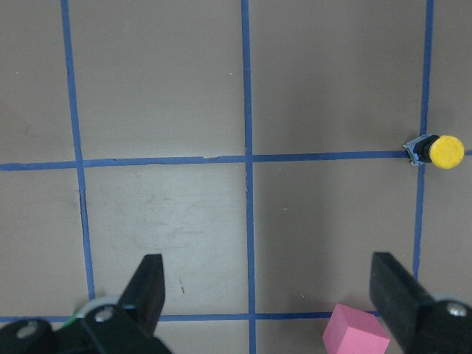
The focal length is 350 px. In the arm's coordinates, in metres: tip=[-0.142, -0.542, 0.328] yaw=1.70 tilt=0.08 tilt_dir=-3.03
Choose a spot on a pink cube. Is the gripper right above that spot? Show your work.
Pink cube: at (355, 332)
Spot straight below the gripper: (255, 173)
Error right in the picture ≈ 0.130 m
Error up in the picture ≈ -0.205 m
Picture right, in the arm's axes = (cos(yaw), sin(yaw)) = (cos(1.70), sin(1.70)) = (-0.129, 0.992)
Picture up, in the arm's axes = (-sin(yaw), cos(yaw)) = (-0.992, -0.129)
Move = error right × picture right + error up × picture up = 0.130 × (-0.129, 0.992) + (-0.205) × (-0.992, -0.129) = (0.187, 0.155) m
Target = tip + move = (-0.142, -0.542) + (0.187, 0.155) = (0.045, -0.387) m
Distance to move = √(0.187² + 0.155²) = 0.243 m
Lined up (within 0.02 m)? 0.243 ≥ 0.02, so no
